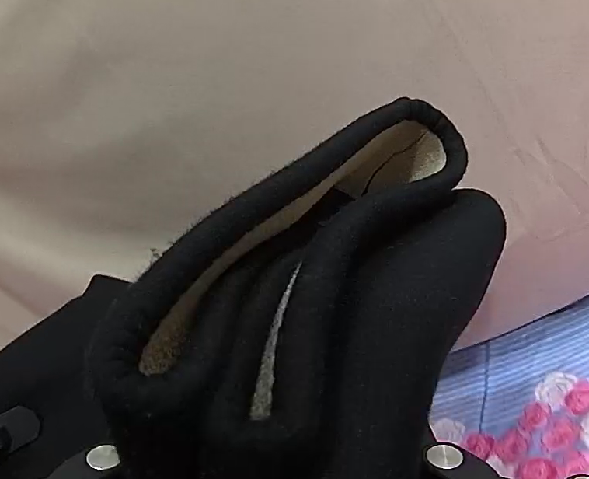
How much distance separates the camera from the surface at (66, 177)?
That's 34.9 centimeters.

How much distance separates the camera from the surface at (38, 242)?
That's 39.8 centimeters.

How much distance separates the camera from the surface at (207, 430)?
That's 6.6 centimeters.

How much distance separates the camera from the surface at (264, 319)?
That's 8.1 centimeters.

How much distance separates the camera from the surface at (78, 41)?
That's 28.4 centimeters.

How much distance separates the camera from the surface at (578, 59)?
That's 23.9 centimeters.

